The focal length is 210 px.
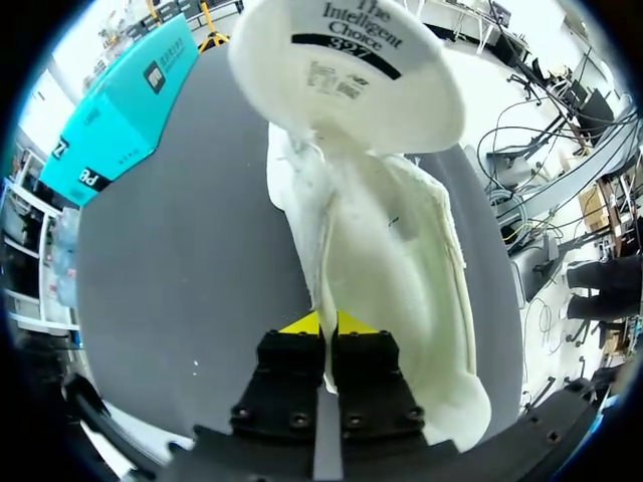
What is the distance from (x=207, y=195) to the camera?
0.20 m

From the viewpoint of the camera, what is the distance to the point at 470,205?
0.618 ft

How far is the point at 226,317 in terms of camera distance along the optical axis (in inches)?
6.53

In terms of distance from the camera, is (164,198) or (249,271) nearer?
(249,271)

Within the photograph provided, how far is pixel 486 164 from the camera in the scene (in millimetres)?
673

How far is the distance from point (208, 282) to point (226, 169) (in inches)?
4.82

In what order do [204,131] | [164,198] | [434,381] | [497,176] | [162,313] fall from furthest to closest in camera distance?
[497,176]
[204,131]
[164,198]
[162,313]
[434,381]

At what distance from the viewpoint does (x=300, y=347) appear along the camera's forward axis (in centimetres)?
7.6

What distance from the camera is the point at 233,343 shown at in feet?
0.52

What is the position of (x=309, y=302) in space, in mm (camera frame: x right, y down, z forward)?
(-13, 54, 168)

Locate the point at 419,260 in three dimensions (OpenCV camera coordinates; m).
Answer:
(0.075, 0.019, 0.158)

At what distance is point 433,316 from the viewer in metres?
0.15

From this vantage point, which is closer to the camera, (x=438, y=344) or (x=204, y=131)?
(x=438, y=344)

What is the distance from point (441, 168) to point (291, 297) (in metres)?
0.20

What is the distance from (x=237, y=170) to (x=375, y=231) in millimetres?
156

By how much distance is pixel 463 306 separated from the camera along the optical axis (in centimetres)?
14.4

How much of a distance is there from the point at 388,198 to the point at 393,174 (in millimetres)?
20

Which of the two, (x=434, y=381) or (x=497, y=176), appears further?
(x=497, y=176)

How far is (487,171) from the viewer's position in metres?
0.67

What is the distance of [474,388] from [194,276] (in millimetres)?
284

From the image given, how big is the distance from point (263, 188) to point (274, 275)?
3.38 inches

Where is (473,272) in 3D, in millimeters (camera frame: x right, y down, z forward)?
(145, 35, 169)

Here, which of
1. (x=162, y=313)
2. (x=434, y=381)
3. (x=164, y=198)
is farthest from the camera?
(x=164, y=198)
